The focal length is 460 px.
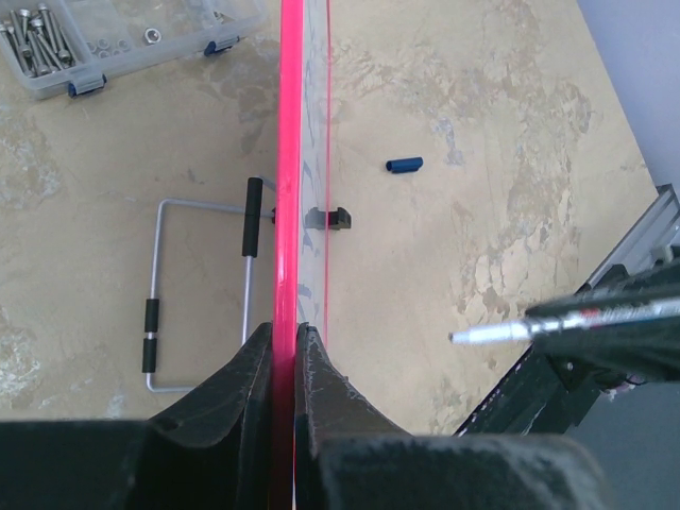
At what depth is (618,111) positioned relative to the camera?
70.7 cm

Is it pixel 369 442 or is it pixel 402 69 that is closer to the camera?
pixel 369 442

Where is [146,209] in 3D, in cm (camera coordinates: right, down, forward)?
(-15.6, -3.6, 35.8)

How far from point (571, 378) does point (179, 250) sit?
50.2 cm

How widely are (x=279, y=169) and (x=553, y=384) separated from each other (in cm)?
56.2

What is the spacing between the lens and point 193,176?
0.379 meters

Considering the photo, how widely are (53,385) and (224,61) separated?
11.77 inches

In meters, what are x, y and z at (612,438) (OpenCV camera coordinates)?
(0.361, 0.244, 0.621)

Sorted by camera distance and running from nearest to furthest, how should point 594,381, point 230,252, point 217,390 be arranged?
1. point 217,390
2. point 230,252
3. point 594,381

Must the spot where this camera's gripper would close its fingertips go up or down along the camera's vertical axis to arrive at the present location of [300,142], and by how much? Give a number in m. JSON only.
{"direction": "up", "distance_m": 0.055}

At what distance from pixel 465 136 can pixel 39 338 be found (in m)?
0.472

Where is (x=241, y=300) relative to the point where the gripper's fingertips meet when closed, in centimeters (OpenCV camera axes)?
(-6.8, 1.4, 24.4)

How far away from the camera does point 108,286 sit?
1.114 feet

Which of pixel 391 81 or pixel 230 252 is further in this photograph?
pixel 391 81

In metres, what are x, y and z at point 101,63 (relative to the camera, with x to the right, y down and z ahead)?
(-0.178, -0.143, 0.329)

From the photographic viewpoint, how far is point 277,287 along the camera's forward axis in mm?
116

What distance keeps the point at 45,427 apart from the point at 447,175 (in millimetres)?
521

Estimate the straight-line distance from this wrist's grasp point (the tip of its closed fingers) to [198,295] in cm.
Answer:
24.7

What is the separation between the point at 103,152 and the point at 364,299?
0.266 m

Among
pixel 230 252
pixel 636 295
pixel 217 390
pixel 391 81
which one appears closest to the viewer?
pixel 217 390

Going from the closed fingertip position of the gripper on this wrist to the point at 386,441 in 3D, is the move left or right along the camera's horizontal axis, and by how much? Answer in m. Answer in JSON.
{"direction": "right", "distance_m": 0.021}

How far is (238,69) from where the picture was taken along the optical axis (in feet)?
1.334

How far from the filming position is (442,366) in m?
0.498

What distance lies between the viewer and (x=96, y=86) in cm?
33.0

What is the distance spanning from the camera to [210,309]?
0.377 meters

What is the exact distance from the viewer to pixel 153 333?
1.145ft

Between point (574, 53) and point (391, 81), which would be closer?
point (391, 81)
